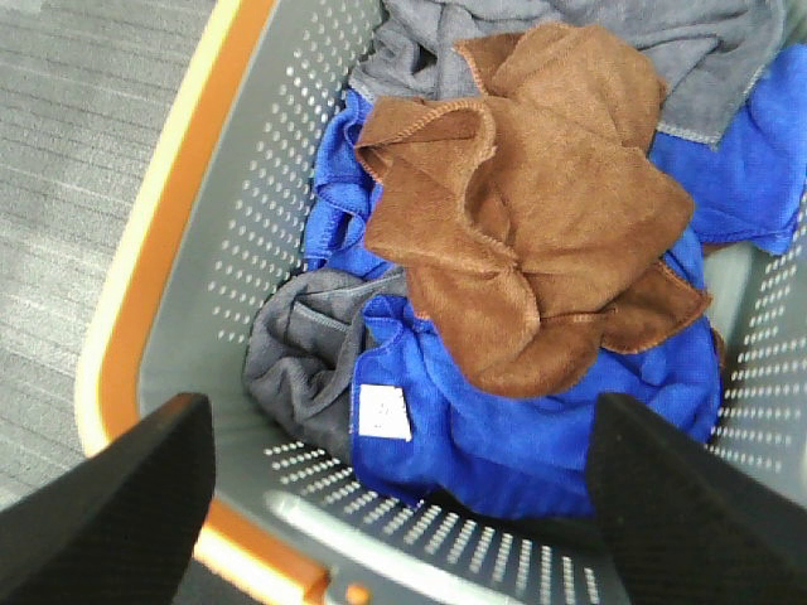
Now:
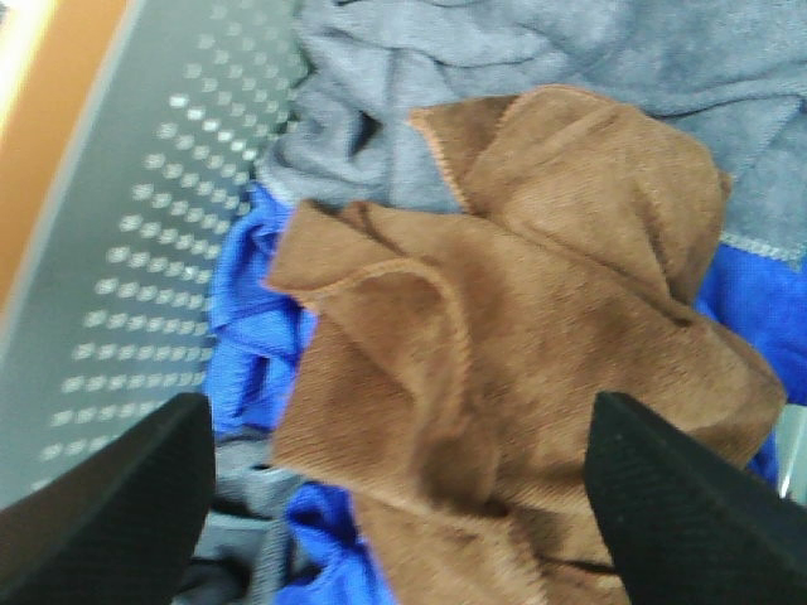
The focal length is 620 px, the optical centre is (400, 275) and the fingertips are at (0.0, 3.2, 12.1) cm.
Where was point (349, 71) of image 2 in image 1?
[413, 17]
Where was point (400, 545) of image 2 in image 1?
[444, 298]
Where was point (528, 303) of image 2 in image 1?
[531, 148]
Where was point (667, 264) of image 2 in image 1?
[622, 131]
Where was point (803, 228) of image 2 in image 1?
[719, 121]
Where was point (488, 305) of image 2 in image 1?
[505, 150]
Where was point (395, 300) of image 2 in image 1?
[446, 140]
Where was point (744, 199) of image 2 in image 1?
[679, 103]
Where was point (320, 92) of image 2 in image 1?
[393, 31]
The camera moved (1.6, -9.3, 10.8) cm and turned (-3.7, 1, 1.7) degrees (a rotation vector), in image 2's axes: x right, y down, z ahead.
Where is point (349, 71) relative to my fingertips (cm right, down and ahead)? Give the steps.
In image 1: (413, 17)
Lens distortion: small
Without the rotation = (413, 17) rotated by (3.7, -1, -1.7) degrees = (394, -31)
Shift in y = -31 - 71 = -102 px
Pixels from centre = -31 - 275 = -306 px
Depth = (focal length × move down - pixels from centre × move ahead) / shift = (620 × (-9.3) - (-306) × 10.8) / (-102) = (-5766 - (-3304.8)) / (-102) = -2461.2 / (-102) = 24.1 cm
Right of the camera = (x - centre x) × depth / focal length = (349 - 400) × 24.1 / 620 = -2.0 cm
Down from the camera = (y - centre y) × depth / focal length = (71 - 275) × 24.1 / 620 = -7.9 cm
Offset = (right, down, depth) - fingertips = (-2.0, -7.9, 24.1) - (0.0, 3.2, 12.1) = (-2.0, -11.1, 12.0) cm
Between the fingers? no
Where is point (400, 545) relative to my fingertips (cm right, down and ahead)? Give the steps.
In image 1: (444, 298)
Lens distortion: small
Without the rotation = (444, 298) rotated by (3.7, -1, -1.7) degrees = (433, 257)
Shift in y = 257 - 545 = -288 px
Pixels from centre = 257 - 275 = -18 px
Depth = (focal length × move down - pixels from centre × move ahead) / shift = (620 × (-9.3) - (-18) × 10.8) / (-288) = (-5766 - (-194.4)) / (-288) = -5571.6 / (-288) = 19.3 cm
Right of the camera = (x - centre x) × depth / focal length = (400 - 400) × 19.3 / 620 = 0.0 cm
Down from the camera = (y - centre y) × depth / focal length = (545 - 275) × 19.3 / 620 = 8.4 cm
Offset = (right, down, depth) - fingertips = (0.0, 8.4, 19.3) - (0.0, 3.2, 12.1) = (0.0, 5.2, 7.2) cm
Between the fingers? no
